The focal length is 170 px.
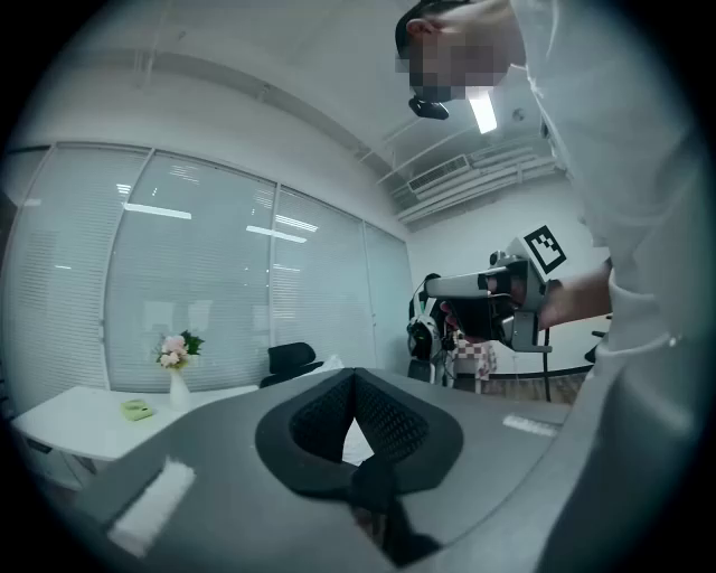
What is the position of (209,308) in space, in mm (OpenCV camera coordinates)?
(-810, 125, 737)

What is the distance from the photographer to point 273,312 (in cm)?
98.5

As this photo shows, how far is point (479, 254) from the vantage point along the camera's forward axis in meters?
1.99

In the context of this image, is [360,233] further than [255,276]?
Yes

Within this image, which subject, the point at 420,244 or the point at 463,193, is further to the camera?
the point at 420,244

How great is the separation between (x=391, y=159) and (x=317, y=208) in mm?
1550

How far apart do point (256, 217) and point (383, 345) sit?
1.53 metres

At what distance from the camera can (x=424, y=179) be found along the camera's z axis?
2.15 metres

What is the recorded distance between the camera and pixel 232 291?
839 millimetres

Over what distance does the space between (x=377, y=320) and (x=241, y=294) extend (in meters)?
1.18

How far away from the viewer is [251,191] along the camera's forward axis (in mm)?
1006

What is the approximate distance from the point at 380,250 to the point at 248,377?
1.70 m

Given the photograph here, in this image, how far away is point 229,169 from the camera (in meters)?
0.90

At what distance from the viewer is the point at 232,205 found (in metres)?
0.90

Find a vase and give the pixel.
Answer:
[180, 387]

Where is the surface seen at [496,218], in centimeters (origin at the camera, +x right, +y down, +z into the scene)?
(190.1, -92.5, 187.5)

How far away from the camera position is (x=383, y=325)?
166.1cm
